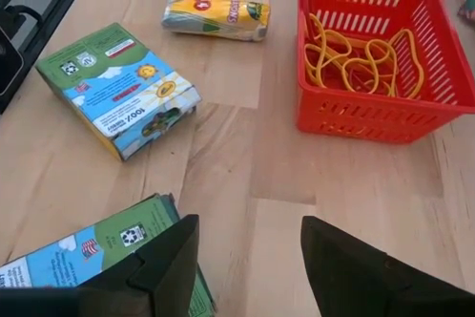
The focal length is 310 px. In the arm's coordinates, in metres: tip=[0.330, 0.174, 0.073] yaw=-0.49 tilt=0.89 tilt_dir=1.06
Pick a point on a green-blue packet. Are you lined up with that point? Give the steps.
Green-blue packet: at (106, 258)
Spot straight below the gripper: (239, 280)
Error right in the image ≈ -0.070 m
Error up in the image ≈ 0.004 m
Image right, in the arm's axes = (cos(yaw), sin(yaw)) = (cos(-0.49), sin(-0.49)) = (0.882, -0.471)
Image up, in the arm's axes = (-sin(yaw), cos(yaw)) = (0.471, 0.882)
Move = error right × image right + error up × image up = -0.070 × (0.882, -0.471) + 0.004 × (0.471, 0.882) = (-0.060, 0.036) m
Target = tip + move = (0.330, 0.174) + (-0.060, 0.036) = (0.270, 0.210) m
Distance to move = √((-0.060)² + 0.036²) = 0.070 m
Lined up (within 0.02 m)? 0.070 ≥ 0.02, so no
